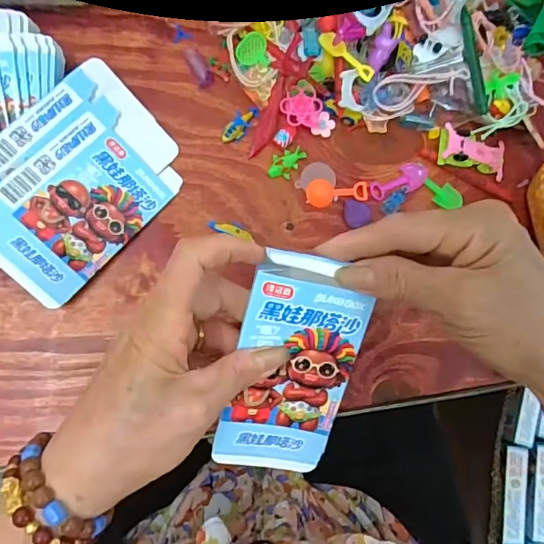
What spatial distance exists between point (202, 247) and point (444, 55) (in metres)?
0.265

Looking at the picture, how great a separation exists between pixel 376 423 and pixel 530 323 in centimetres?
31.2

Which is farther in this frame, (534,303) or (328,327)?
(328,327)

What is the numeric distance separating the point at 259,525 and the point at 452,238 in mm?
253

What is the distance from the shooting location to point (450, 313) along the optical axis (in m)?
0.221

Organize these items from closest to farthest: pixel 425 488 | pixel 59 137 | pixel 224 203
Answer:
pixel 59 137, pixel 224 203, pixel 425 488

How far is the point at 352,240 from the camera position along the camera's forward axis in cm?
24.7

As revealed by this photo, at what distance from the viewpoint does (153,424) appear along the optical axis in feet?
0.718

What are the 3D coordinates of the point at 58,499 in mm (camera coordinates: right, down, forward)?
(-92, 98, 212)

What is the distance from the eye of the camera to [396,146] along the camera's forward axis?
0.401 m

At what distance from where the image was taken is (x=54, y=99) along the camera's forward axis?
1.122 ft

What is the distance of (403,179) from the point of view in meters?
0.396

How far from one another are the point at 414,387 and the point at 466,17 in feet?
0.937

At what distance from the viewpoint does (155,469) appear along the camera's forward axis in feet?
0.733

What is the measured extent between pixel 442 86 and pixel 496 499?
392 millimetres

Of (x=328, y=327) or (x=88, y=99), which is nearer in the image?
(x=328, y=327)

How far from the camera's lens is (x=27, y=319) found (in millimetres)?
350

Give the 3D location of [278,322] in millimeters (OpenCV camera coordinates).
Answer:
(4, 27, 261)

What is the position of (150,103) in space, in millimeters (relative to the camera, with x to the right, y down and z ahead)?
(-93, -129, 378)

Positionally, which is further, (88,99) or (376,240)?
(88,99)

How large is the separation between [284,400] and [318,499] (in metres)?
0.144

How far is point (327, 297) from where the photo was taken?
0.847 ft

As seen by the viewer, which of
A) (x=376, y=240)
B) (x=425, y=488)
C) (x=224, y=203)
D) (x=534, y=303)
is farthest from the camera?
(x=425, y=488)
